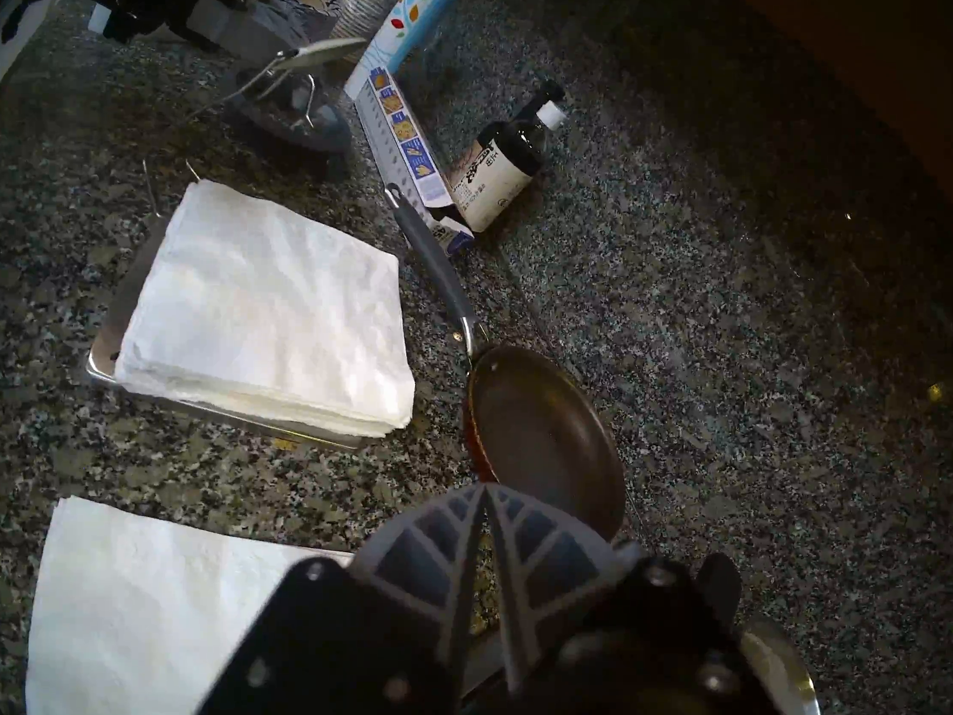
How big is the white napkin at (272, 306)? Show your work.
Real size: about 17.2 cm
Endpoints: (145, 281), (403, 333)
Apparent size = sqrt((403 - 145)^2 + (333 - 281)^2) = 263 px
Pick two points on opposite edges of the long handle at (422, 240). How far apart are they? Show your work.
Real size: about 15.6 cm
Endpoints: (389, 184), (473, 325)
Apparent size = sqrt((473 - 389)^2 + (325 - 184)^2) = 164 px
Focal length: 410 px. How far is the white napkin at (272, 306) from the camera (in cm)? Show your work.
Distance = focal length * real size / apparent size = 410 * 17.2 / 263 = 26.8 cm
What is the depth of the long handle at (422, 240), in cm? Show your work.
Distance = focal length * real size / apparent size = 410 * 15.6 / 164 = 39.0 cm
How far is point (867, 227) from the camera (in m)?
0.330
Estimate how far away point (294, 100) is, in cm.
43.7
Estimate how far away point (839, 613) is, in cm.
34.6
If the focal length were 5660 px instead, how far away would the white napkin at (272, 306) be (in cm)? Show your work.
Distance = focal length * real size / apparent size = 5660 * 17.2 / 263 = 370.2 cm
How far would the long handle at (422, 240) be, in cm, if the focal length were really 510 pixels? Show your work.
Distance = focal length * real size / apparent size = 510 * 15.6 / 164 = 48.5 cm
